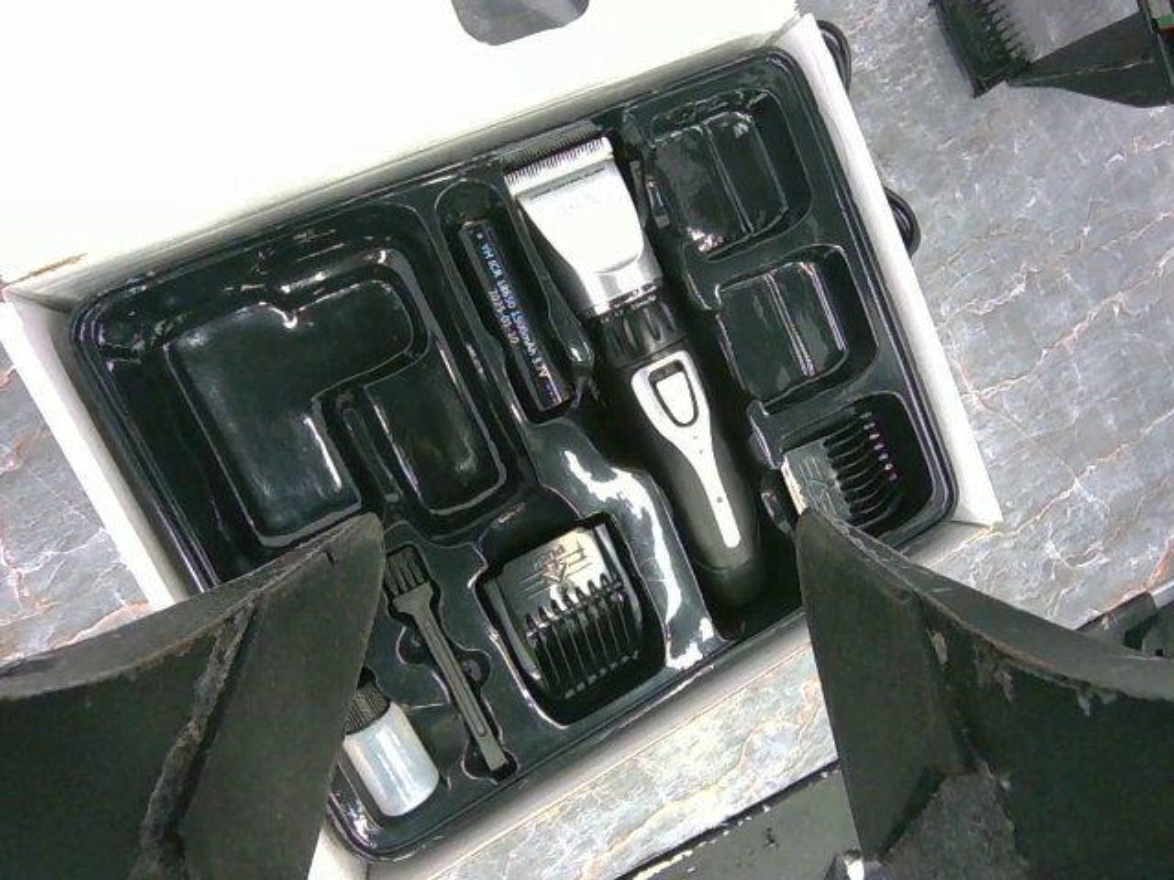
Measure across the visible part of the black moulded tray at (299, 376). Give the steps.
Real span ≈ 19.1 cm
Edges: (421, 177), (639, 711)
Apparent span = √((639 − 421)² + (711 − 177)²) = 577 px
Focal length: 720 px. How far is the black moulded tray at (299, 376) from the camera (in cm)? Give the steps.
Distance from the camera = focal length × real span / apparent span = 720 × 19.1 / 577 = 23.8 cm
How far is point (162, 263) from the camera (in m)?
0.206
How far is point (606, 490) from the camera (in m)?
0.245
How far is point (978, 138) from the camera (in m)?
0.347
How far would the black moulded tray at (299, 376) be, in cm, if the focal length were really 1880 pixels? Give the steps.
Distance from the camera = focal length × real span / apparent span = 1880 × 19.1 / 577 = 62.2 cm
